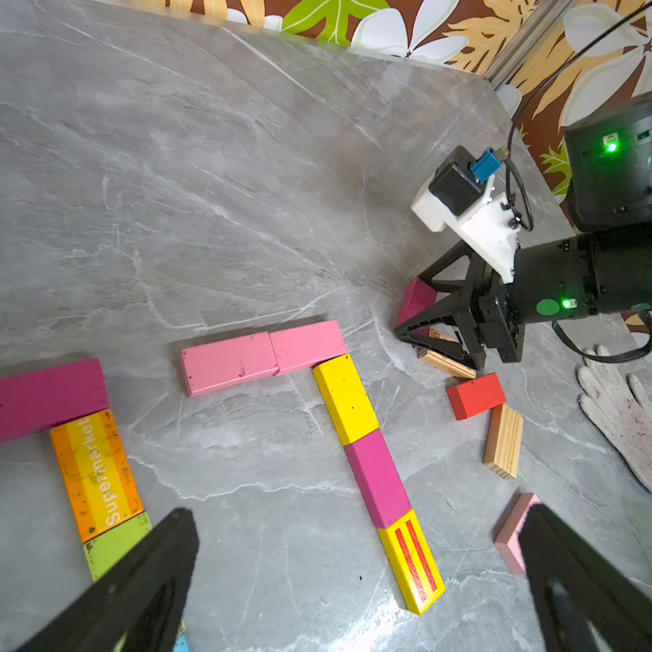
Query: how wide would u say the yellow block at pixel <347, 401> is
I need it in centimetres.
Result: 3.2 cm
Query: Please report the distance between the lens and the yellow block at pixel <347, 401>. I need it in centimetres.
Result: 28.3 cm
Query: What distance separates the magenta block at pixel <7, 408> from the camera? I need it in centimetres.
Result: 18.7 cm
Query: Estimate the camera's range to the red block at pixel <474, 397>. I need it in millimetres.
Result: 351 mm
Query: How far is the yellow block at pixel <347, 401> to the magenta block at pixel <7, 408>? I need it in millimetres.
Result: 197 mm
